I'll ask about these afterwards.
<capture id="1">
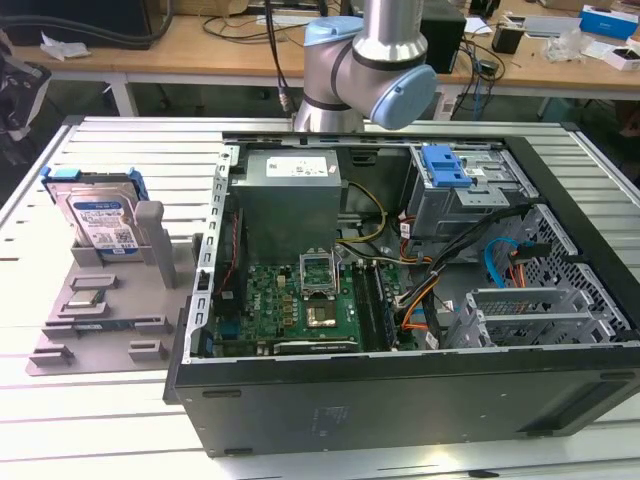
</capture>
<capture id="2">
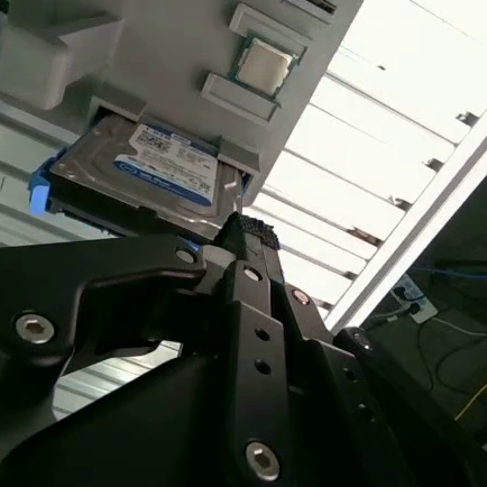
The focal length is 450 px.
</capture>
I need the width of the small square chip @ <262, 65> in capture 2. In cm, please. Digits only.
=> 3
